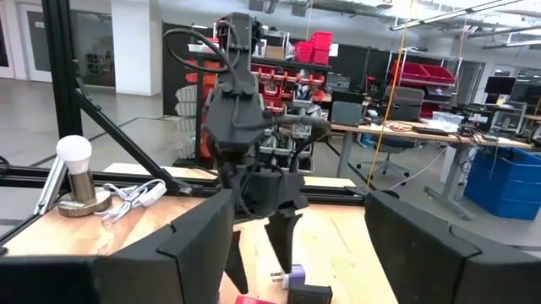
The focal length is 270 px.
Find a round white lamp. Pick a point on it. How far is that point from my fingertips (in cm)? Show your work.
Where the fingertips would meet: at (298, 199), depth ≈ 10.9 cm
Round white lamp: at (87, 201), depth ≈ 56.1 cm
Ahead = object depth - fingertip depth = 56.1 - 10.9 = 45.2 cm
Right of the fingertips ≈ -39.3 cm
Down from the fingertips ≈ 8.1 cm
Straight-line distance = √(ahead² + right² + down²) = √(45.2² + (-39.3)² + 8.1²) = 60.4 cm
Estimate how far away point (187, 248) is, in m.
0.063
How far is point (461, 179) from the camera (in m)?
3.112
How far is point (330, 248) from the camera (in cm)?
53.2
